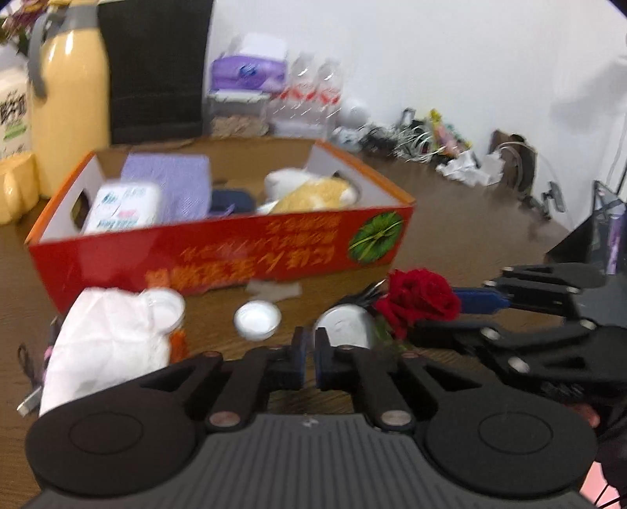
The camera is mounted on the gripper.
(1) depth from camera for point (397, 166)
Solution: Point (397, 166) sits about 0.656 metres away.
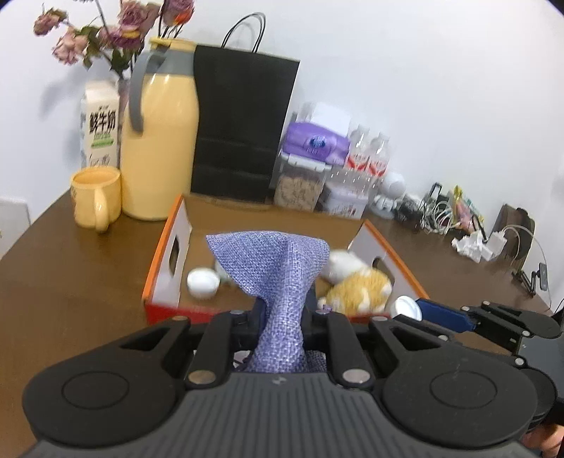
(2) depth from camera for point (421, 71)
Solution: Point (421, 71) sits about 0.566 metres away.
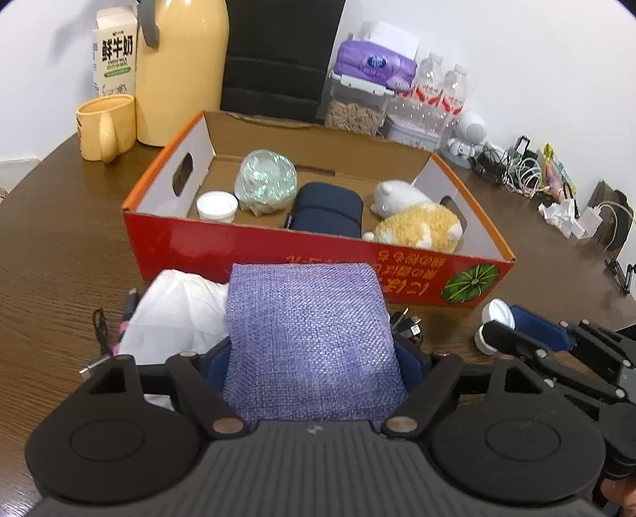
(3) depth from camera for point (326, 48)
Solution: Point (326, 48) sits about 0.403 metres away.
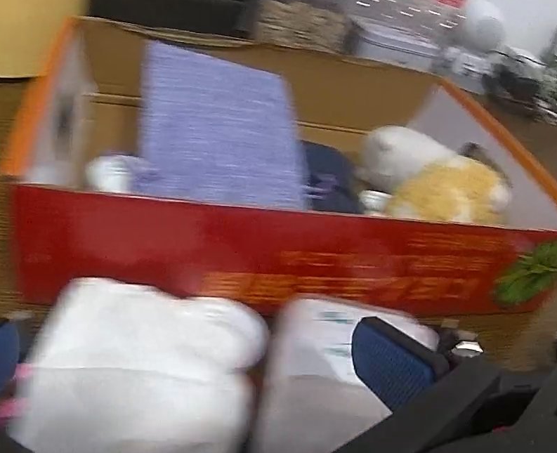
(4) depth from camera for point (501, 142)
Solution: Point (501, 142) sits about 0.380 metres away.
